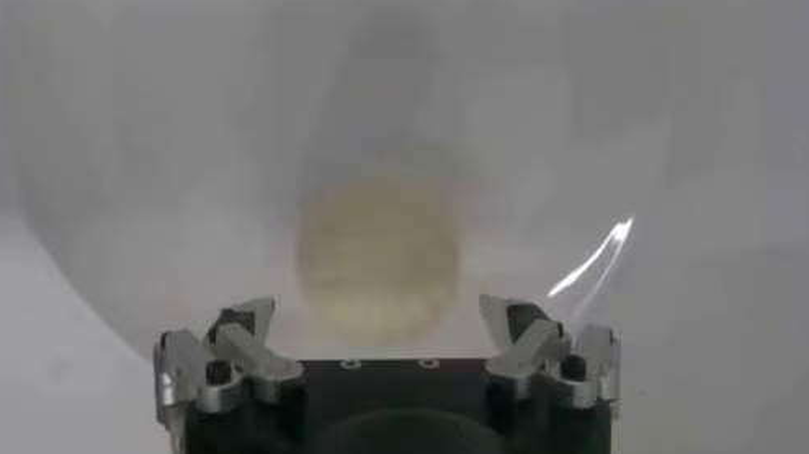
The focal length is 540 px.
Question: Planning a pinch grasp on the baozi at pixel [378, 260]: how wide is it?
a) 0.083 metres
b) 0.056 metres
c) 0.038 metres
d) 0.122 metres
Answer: a

